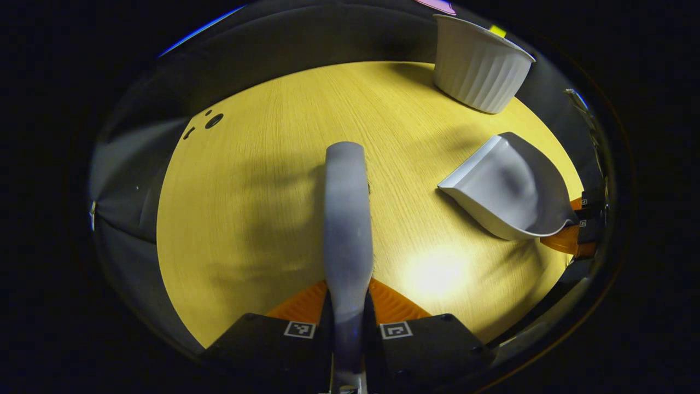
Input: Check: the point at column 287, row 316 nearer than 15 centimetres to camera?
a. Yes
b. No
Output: a.
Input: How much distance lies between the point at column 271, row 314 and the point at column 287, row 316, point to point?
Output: 1.1 centimetres
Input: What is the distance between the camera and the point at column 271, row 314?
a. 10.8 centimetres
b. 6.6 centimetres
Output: b.
